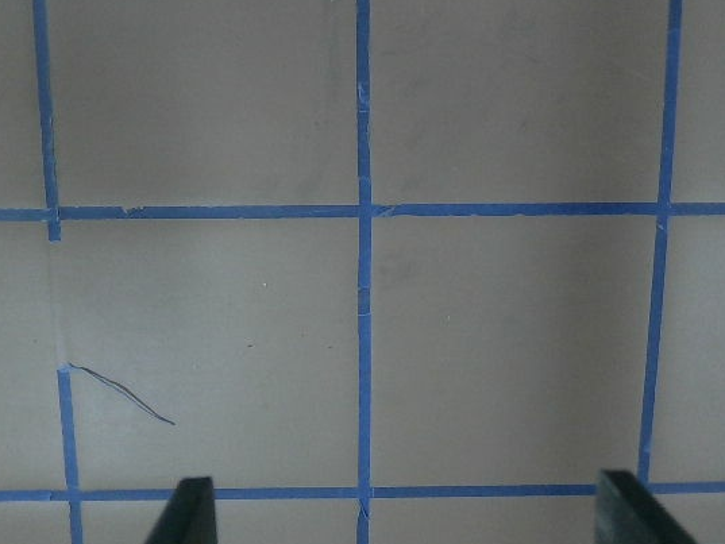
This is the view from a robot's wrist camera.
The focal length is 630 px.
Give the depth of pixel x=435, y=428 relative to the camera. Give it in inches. Close to 21 in.
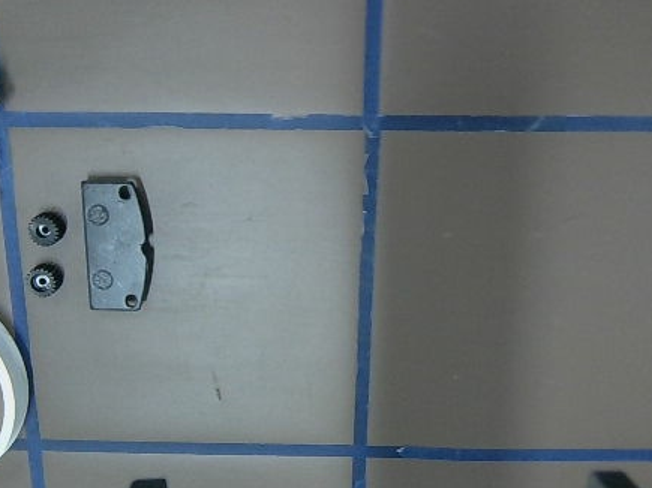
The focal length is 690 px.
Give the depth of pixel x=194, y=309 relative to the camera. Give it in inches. Close to 19 in.
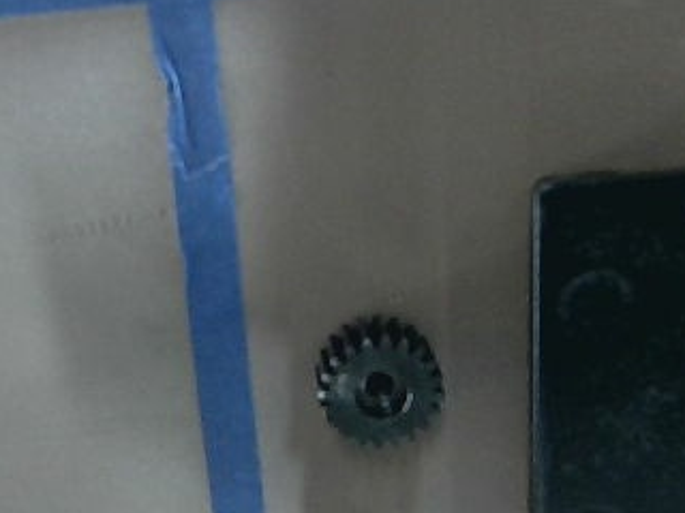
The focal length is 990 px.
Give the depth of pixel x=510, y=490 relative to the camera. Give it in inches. Close to 7 in.
